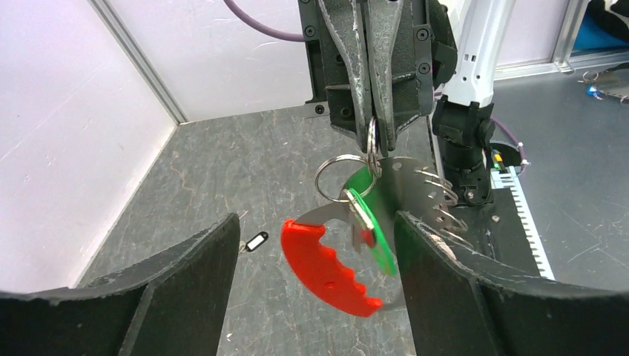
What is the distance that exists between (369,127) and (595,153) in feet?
2.01

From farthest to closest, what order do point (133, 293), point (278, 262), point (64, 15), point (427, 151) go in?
point (64, 15)
point (427, 151)
point (278, 262)
point (133, 293)

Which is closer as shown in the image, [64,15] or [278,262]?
[278,262]

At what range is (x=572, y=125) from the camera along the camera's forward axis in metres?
0.59

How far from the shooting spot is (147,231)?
2.254ft

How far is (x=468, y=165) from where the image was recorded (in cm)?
54.6

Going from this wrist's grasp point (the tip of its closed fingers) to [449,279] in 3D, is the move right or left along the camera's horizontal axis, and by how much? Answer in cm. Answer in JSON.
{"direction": "right", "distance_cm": 3.7}

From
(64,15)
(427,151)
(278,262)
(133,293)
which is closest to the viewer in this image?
(133,293)

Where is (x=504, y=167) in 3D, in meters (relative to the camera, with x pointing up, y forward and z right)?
(0.021, 0.570, 0.330)

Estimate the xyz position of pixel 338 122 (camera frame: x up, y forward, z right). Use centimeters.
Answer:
(3.2, 18.2, 1.1)

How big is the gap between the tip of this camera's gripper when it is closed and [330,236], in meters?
0.42

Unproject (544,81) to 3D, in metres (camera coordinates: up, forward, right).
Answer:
(0.211, 0.687, 0.486)

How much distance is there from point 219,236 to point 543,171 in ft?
1.95

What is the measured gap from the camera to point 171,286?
8.0cm

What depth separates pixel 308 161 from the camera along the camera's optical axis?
708 millimetres

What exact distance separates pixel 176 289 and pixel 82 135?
800 mm

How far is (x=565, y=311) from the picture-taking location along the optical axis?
0.150 feet

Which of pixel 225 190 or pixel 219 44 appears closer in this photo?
pixel 225 190

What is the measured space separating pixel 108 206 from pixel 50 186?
133 millimetres

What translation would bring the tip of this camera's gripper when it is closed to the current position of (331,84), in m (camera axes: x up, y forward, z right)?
(0.072, 0.032, 0.008)

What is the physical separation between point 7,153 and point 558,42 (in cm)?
112.0

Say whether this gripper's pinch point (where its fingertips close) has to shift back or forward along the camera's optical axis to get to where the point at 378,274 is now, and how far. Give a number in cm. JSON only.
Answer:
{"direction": "forward", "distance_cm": 34.5}

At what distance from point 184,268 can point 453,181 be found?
0.55 meters

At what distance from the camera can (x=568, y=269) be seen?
43.0 cm

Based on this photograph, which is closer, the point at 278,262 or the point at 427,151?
the point at 278,262

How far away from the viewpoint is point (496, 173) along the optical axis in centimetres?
56.3

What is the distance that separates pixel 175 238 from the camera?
25.74 inches
